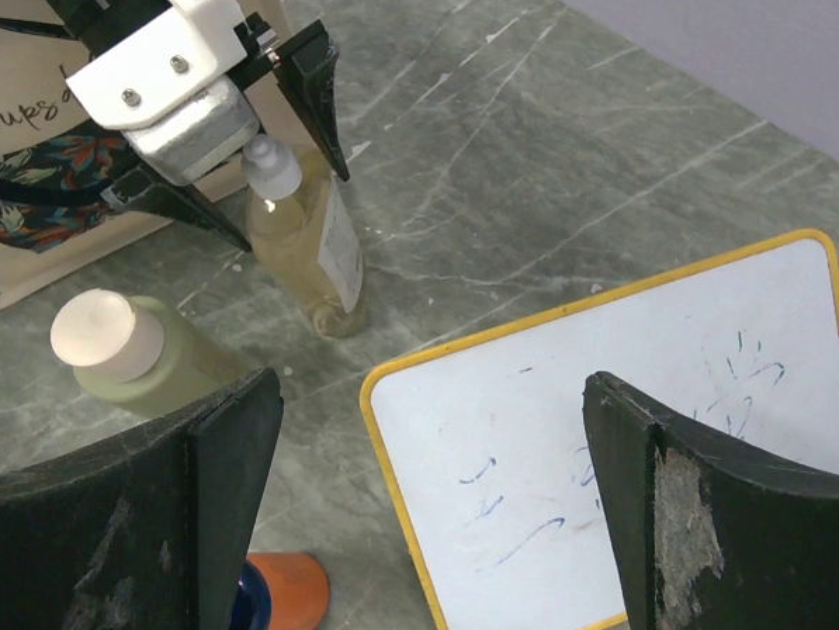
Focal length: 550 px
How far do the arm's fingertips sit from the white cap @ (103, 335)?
24.6 centimetres
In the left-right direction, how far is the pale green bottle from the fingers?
left 17.8 centimetres
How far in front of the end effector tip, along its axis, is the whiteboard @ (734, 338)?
11.9 centimetres
